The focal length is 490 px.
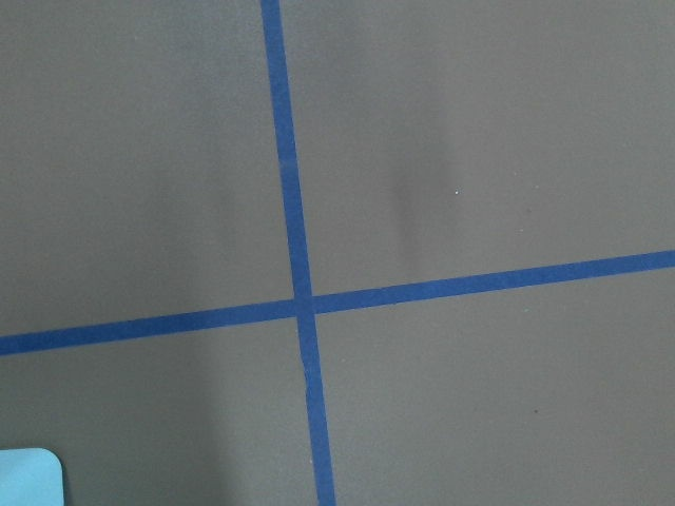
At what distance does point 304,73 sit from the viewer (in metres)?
0.265

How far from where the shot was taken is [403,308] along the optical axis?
27.4 centimetres

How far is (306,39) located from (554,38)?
0.465 ft

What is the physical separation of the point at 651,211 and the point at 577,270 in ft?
0.189

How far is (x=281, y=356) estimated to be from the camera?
0.269m

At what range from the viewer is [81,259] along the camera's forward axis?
257 millimetres

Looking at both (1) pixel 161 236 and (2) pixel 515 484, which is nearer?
(1) pixel 161 236

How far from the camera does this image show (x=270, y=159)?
265 millimetres

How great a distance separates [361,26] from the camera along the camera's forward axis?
0.878ft

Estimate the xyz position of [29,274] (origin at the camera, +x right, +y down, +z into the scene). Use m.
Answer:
(-0.162, 0.012, 0.255)

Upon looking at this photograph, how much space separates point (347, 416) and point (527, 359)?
0.109 metres

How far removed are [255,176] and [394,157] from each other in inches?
3.06

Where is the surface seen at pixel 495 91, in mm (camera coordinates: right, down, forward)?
(89, -91, 276)

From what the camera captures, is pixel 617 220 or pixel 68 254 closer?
pixel 68 254

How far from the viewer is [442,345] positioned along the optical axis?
27.7 centimetres

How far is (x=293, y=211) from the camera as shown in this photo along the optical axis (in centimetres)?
26.7

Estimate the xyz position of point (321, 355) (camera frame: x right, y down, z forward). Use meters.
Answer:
(-0.009, 0.058, 0.271)

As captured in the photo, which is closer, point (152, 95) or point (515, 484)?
point (152, 95)

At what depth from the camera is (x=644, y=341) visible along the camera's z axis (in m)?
0.289

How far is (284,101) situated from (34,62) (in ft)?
0.428

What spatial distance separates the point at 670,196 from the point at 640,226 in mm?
26
